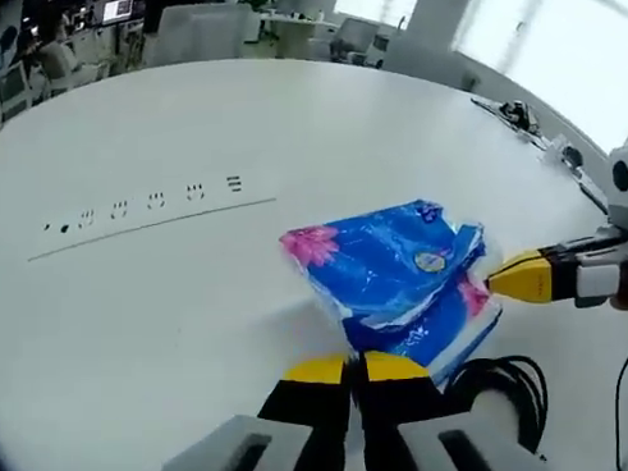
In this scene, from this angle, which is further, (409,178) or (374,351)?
(409,178)

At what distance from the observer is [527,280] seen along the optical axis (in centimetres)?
13.4

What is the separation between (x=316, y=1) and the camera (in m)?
3.360

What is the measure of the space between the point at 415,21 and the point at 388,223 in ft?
9.993

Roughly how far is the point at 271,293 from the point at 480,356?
175 mm

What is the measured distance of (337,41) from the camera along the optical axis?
2240mm

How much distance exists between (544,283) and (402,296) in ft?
0.341

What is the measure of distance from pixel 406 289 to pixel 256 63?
71.4 centimetres

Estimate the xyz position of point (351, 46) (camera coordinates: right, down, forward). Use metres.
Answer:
(0.299, -1.893, 2.217)

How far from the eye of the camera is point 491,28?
138.8 cm

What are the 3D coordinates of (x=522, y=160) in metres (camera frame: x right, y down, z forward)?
(0.548, -0.204, 0.542)

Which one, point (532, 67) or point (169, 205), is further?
point (532, 67)

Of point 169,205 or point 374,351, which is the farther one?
point 169,205

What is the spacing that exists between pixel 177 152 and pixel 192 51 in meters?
1.114

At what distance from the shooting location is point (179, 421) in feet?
0.389

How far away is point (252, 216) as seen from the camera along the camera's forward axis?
23.8cm

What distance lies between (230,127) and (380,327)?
33.2 centimetres

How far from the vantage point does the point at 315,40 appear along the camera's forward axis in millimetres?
2197

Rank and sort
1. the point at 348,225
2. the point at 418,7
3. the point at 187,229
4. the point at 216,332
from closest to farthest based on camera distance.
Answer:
the point at 348,225 → the point at 216,332 → the point at 187,229 → the point at 418,7

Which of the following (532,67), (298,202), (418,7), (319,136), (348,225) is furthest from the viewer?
(418,7)

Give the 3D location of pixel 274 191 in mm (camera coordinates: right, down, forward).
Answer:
(-40, -44, 266)

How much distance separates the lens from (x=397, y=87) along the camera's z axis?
2.235 feet

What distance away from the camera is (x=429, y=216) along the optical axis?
0.164 meters
